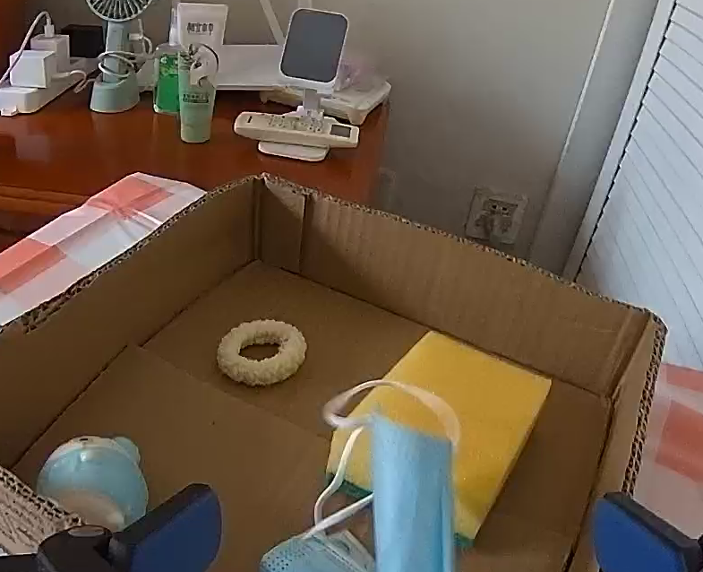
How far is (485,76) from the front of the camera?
36.00 inches

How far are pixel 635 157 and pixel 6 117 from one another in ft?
2.65

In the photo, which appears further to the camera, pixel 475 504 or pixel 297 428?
pixel 297 428

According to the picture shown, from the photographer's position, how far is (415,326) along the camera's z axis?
39.3cm

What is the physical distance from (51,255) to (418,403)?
0.28m

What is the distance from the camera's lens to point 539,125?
94.5cm

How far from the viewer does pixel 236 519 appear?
26.5 cm

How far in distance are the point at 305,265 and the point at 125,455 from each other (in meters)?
0.19

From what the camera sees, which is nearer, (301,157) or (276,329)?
(276,329)

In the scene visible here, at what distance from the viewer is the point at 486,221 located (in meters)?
1.05

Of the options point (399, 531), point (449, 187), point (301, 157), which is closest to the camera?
point (399, 531)

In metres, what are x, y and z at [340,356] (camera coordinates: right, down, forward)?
(-0.006, 0.038, 0.363)

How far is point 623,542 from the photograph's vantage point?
10.8cm

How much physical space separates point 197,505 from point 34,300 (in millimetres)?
320

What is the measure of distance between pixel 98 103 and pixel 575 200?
27.38 inches

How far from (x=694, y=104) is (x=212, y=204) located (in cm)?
57.3

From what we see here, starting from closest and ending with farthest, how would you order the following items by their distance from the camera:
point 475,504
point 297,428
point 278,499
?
point 475,504
point 278,499
point 297,428

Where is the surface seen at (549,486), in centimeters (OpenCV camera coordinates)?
(9.4, 9.5, 29.8)

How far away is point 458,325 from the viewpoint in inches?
15.05

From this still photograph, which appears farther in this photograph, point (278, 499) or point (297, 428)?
point (297, 428)

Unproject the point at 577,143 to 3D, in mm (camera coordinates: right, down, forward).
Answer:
(329, -215, 934)

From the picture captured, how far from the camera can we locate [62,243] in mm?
435

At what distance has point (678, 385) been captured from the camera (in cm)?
40.2
